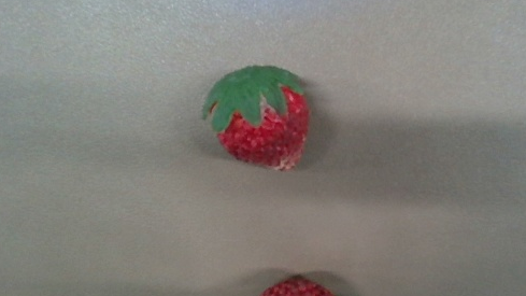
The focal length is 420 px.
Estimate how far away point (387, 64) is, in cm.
14.1
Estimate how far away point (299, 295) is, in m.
0.149
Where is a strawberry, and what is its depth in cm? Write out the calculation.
Position in the image: (257, 109)
Edge pixels: (205, 100), (307, 126)
Apparent span = √((307 - 205)² + (126 - 100)²) = 105 px
Actual span ≈ 3.1 cm
Distance = focal length · actual span / apparent span = 420 · 3.1 / 105 = 12.4 cm
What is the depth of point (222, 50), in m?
0.138
